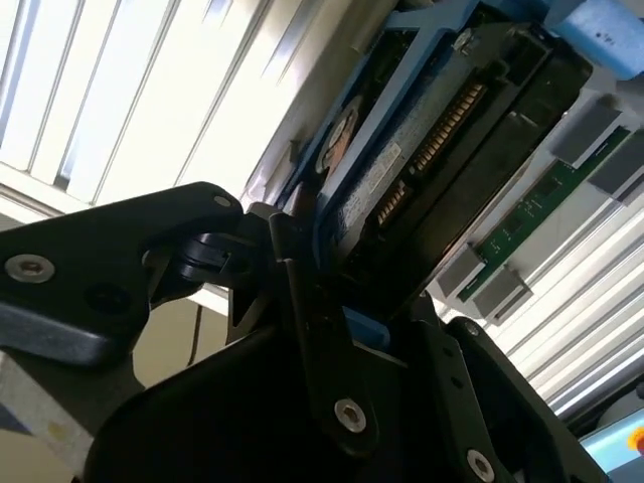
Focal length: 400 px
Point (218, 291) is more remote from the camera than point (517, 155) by 20.8 cm.
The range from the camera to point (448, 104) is 9.8 cm.
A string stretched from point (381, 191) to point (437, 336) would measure 4.1 cm.
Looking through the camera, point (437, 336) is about 10.5 cm away.
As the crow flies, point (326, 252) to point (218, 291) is 19.7 cm.
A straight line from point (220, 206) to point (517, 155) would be 7.6 cm long.
